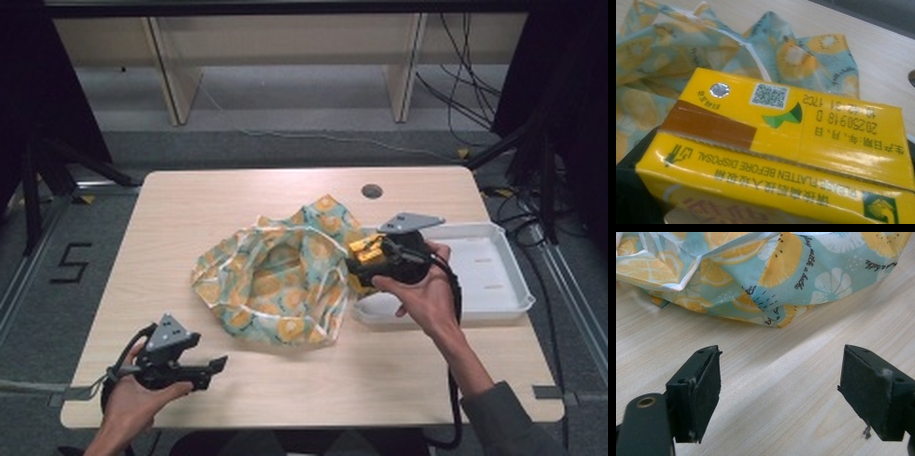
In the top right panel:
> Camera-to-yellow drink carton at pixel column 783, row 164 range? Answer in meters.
0.069m.
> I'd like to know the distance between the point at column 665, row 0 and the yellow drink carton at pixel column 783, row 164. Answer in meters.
0.466m.
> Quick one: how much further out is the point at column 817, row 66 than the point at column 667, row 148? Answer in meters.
0.147m.
